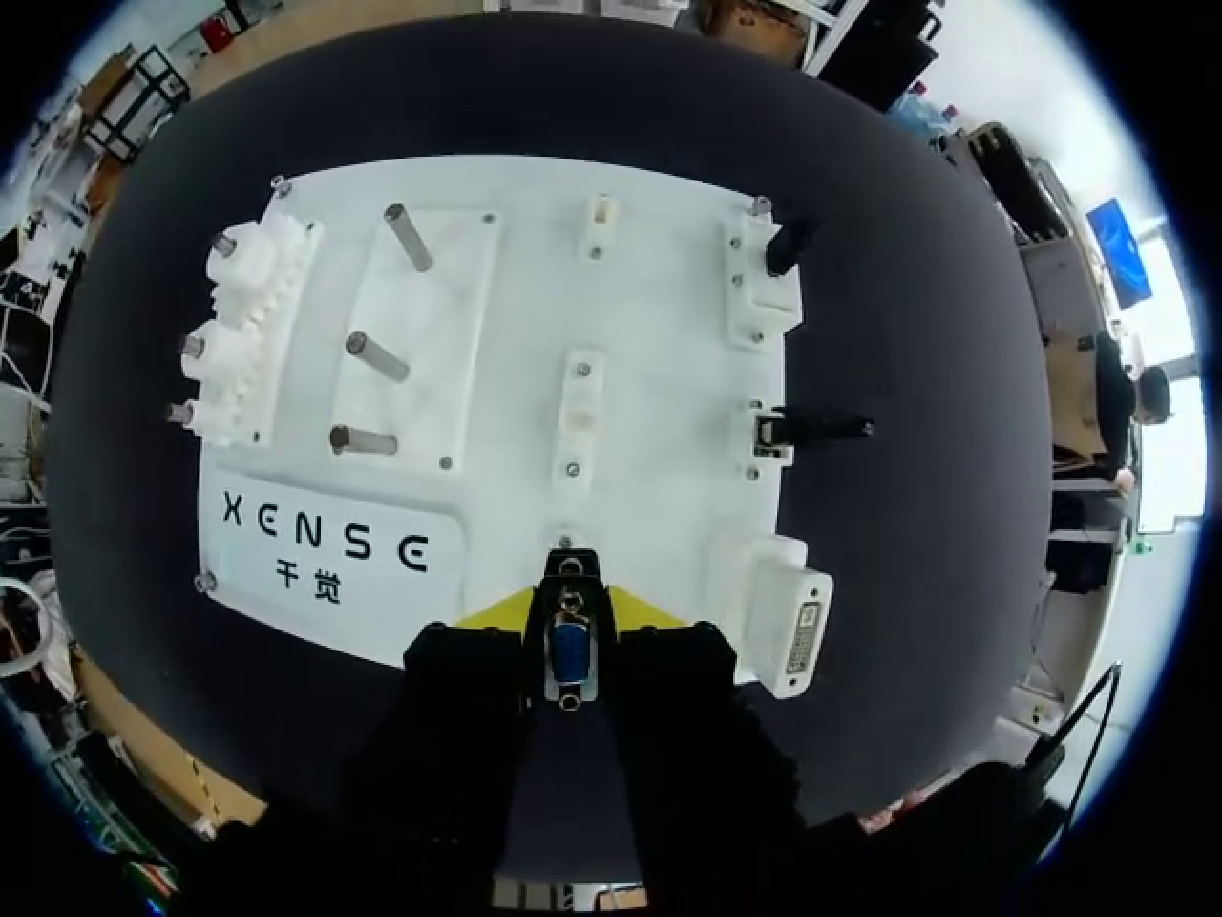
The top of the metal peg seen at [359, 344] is 2.2 inches above the tabletop.
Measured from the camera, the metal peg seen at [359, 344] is 4.2 inches away.
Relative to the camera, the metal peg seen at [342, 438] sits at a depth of 4.2 inches.
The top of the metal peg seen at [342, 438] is 2.2 inches above the tabletop.
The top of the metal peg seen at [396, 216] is 2.2 inches above the tabletop.
